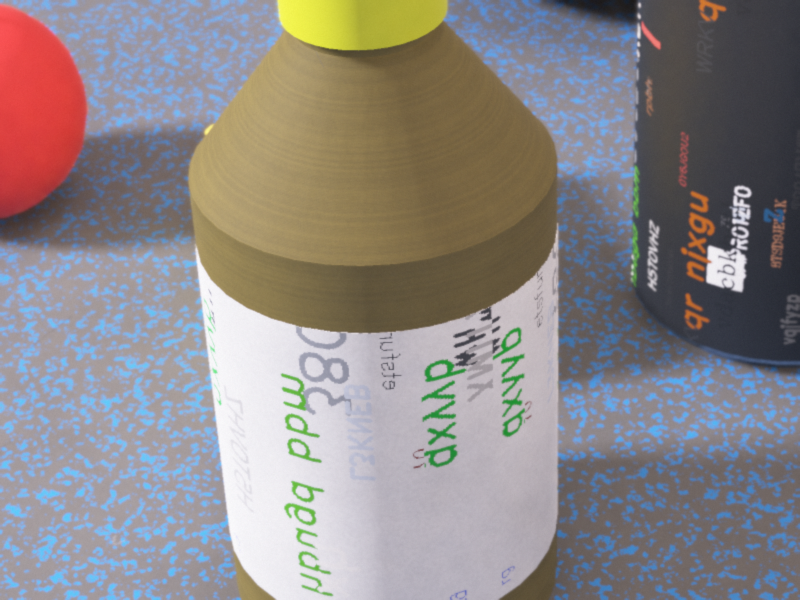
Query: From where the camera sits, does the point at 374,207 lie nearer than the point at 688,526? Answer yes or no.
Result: Yes.
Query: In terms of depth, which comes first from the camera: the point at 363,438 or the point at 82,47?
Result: the point at 363,438
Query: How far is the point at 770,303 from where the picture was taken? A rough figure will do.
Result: Around 477mm.
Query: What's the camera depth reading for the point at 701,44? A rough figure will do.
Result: About 449mm.
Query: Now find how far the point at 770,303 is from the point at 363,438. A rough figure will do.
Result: Around 139mm.
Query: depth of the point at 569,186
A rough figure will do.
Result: 563mm.
